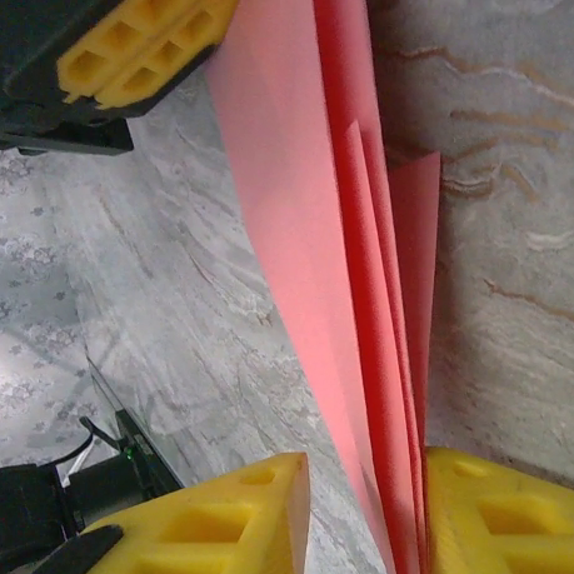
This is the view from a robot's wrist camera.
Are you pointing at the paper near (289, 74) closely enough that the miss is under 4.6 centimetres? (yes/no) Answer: no
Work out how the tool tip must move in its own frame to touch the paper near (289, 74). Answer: 1.7 centimetres left, 6.9 centimetres up, 5.5 centimetres forward
